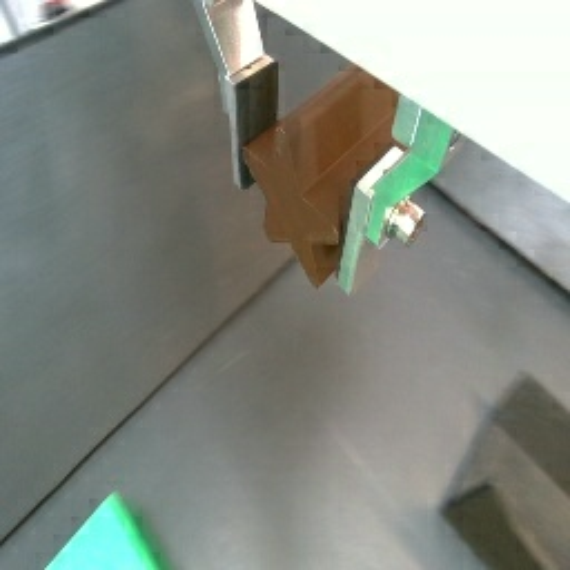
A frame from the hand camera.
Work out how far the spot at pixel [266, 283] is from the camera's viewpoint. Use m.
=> 0.350 m.
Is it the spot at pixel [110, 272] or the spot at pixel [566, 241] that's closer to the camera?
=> The spot at pixel [110, 272].
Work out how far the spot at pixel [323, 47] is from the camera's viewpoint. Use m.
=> 0.356 m.
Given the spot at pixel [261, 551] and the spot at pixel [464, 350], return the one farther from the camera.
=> The spot at pixel [464, 350].
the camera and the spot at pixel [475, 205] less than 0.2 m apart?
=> No.
